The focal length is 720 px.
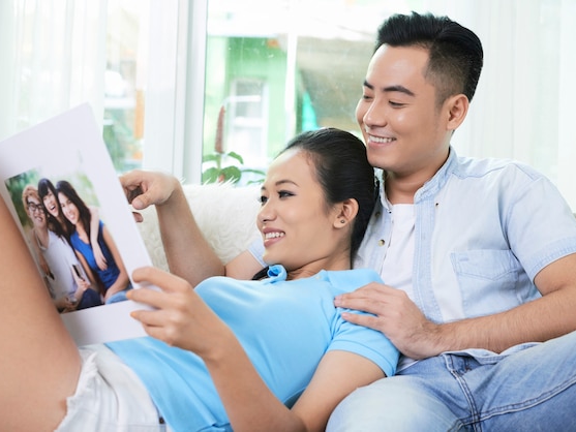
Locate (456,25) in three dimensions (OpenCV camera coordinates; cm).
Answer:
(43, -48, 183)

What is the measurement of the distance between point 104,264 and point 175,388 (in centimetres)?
28

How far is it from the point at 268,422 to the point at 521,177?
3.01ft

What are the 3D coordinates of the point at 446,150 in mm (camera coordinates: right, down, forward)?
(404, -168, 1841)

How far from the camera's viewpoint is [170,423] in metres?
1.18

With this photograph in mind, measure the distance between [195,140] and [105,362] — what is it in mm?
2393

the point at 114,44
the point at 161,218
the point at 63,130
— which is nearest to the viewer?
the point at 63,130

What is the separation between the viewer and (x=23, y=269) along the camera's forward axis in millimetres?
1085

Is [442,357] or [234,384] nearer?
[234,384]

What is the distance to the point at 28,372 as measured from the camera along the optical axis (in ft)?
3.49

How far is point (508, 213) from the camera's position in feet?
5.51

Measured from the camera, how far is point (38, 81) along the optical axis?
3.15m

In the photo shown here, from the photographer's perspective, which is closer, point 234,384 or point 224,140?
point 234,384

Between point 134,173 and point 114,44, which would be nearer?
point 134,173

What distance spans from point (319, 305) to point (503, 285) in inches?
18.3

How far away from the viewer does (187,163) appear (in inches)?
138

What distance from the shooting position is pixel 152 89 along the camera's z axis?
3.41 m

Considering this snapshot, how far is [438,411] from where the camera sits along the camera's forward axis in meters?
1.25

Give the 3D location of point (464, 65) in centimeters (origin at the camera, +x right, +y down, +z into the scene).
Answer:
(46, -39, 186)

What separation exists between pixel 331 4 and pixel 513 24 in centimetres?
88

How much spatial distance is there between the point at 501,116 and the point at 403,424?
2.22 m

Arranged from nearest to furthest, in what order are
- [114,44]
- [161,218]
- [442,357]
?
[442,357] < [161,218] < [114,44]

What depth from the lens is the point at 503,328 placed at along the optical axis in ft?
4.97
